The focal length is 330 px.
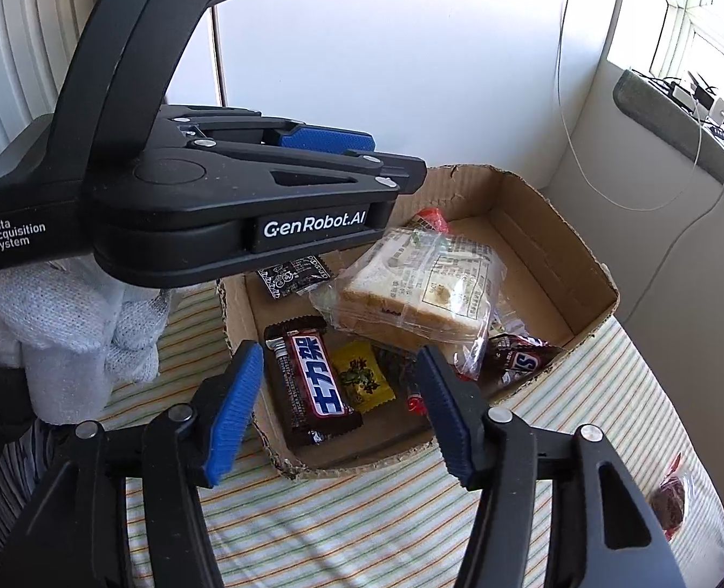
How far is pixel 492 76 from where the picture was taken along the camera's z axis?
0.988 ft

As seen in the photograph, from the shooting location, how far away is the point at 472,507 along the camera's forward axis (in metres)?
0.17

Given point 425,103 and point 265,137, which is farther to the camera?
point 425,103

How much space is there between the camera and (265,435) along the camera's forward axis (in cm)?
12.5

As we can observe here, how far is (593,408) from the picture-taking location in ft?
0.68

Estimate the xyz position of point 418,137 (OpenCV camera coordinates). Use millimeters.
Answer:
(63, -166, 326)

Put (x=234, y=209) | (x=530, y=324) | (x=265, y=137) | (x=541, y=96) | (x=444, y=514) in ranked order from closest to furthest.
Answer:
(x=234, y=209) < (x=265, y=137) < (x=444, y=514) < (x=530, y=324) < (x=541, y=96)

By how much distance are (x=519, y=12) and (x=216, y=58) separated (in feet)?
1.06

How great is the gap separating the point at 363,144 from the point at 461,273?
3.47 inches

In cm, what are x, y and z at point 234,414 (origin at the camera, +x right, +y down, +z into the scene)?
(-3.5, 3.4, 8.4)

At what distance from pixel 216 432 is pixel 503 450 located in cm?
6.8

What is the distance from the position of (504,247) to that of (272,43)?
0.26 meters

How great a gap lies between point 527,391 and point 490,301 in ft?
0.31

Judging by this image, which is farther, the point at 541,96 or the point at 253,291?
the point at 541,96

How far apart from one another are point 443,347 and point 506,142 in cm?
38.8

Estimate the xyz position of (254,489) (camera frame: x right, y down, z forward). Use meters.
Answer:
(-0.058, 0.113, 0.160)

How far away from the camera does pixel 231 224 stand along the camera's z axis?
2.38 inches

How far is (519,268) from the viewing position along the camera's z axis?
277mm

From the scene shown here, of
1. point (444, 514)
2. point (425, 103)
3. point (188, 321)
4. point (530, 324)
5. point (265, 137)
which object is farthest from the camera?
point (425, 103)

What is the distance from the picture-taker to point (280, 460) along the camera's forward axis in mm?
121

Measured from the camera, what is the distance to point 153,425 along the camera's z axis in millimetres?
66

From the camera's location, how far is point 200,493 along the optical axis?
0.15 meters
